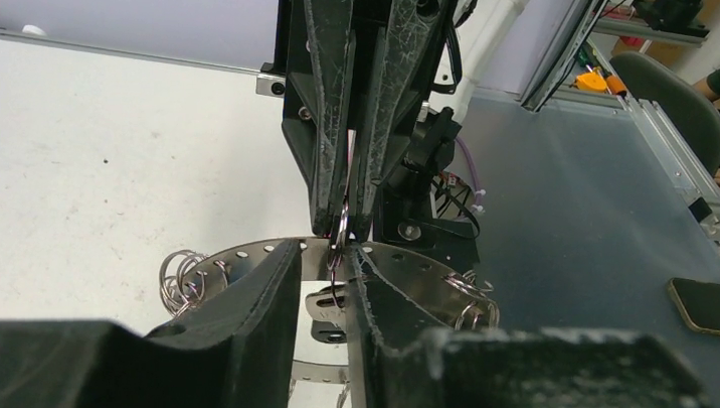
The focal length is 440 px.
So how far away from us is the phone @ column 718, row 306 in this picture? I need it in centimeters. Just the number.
57.6
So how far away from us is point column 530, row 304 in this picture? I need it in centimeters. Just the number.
53.9
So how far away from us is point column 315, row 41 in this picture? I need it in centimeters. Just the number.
14.3
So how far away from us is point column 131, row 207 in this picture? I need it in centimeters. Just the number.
52.4
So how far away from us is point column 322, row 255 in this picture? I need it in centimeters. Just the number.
14.6
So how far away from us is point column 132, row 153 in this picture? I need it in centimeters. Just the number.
58.1
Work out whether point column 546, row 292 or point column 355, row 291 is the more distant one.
point column 546, row 292
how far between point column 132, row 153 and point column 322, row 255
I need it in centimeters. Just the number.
53.6
